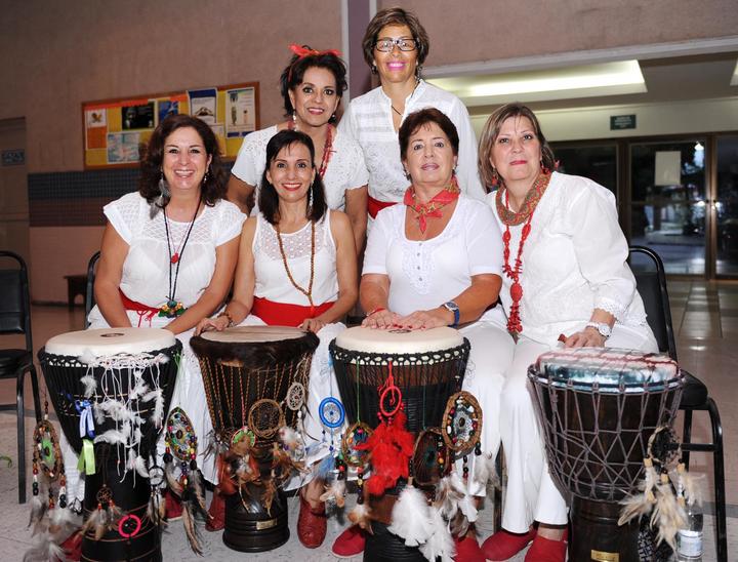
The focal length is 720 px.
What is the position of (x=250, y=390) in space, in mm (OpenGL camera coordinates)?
(-389, -359, -2367)

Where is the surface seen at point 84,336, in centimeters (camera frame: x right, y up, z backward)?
(-90, -18, -227)

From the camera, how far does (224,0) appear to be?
8.27m

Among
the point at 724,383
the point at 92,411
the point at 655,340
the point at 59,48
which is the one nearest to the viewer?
the point at 92,411

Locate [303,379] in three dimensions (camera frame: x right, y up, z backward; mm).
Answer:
(-228, -346, -2523)

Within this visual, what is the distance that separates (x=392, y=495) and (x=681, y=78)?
9.45m

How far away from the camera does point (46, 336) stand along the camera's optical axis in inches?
272

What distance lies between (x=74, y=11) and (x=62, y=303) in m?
3.82

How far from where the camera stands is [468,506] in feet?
7.43

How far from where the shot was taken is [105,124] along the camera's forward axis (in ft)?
30.2

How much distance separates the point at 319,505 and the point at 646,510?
1.13m

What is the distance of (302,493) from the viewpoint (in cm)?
260

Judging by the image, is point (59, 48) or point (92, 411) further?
point (59, 48)

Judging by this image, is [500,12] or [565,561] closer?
[565,561]

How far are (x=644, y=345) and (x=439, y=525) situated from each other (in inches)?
38.3

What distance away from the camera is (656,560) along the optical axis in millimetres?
2076

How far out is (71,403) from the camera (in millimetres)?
2242

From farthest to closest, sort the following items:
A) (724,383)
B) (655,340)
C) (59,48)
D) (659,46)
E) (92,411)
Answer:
(59,48), (659,46), (724,383), (655,340), (92,411)

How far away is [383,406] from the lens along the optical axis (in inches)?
87.4

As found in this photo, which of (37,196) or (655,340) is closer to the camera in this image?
(655,340)

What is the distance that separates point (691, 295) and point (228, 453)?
8.87 m

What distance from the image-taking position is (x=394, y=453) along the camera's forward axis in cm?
215

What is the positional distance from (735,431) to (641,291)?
137 cm
